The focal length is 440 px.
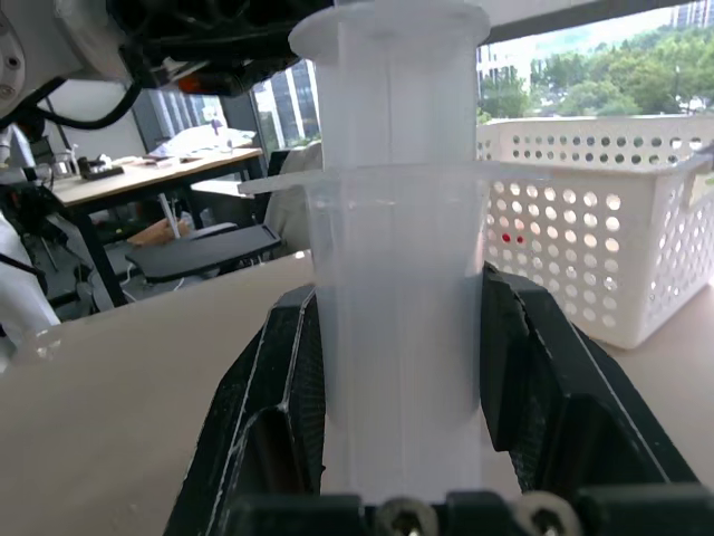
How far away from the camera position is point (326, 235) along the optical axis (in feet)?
0.270

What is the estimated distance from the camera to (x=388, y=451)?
9.0cm

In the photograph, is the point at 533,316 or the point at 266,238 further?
the point at 266,238

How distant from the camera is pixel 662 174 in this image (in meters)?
0.246

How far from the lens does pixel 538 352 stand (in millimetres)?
67

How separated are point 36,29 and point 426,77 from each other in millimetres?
180

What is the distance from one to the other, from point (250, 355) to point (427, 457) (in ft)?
0.147

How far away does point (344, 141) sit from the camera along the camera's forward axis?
0.083 metres

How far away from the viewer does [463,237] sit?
0.080 metres

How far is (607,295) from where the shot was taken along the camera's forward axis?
0.986 ft

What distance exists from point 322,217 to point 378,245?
0.012 m

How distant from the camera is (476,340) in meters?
0.086

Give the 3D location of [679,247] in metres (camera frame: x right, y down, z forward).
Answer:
(0.217, -0.014, 0.288)

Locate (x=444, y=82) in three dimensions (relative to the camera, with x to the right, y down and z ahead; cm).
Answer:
(1.7, -3.4, 7.9)

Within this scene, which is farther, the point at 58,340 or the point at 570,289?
the point at 58,340

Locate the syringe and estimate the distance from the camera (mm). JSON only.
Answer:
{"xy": [395, 280], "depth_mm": 80}

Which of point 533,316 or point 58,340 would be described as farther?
point 58,340
